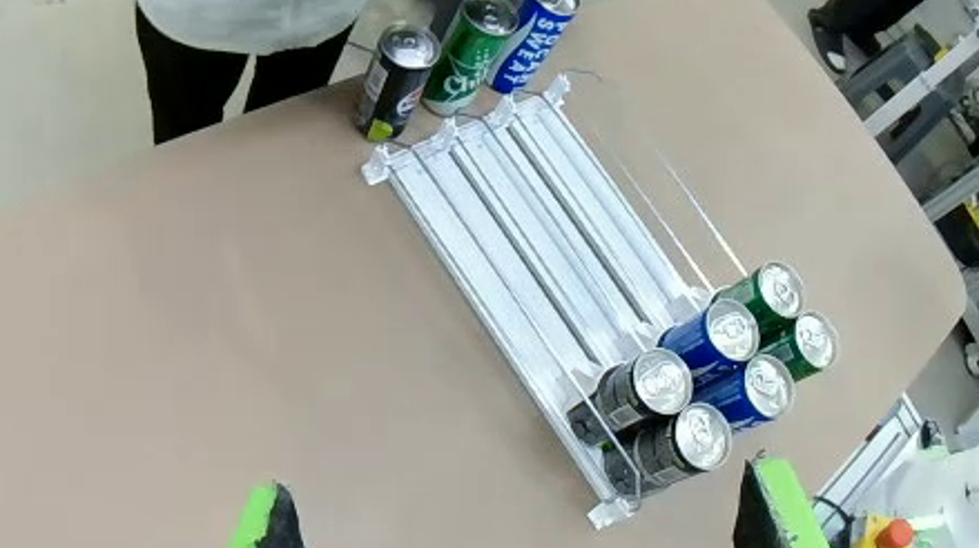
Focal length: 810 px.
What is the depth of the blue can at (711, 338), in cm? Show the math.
True span ≈ 5.2 cm
Endpoints: (698, 316), (732, 371)
Span in pixels = √((732 - 698)² + (371 - 316)²) = 65 px
Distance = focal length · true span / span in pixels = 810 · 5.2 / 65 = 64.8 cm
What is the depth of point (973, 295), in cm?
221.8
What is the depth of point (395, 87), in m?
0.674
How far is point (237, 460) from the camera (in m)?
0.582
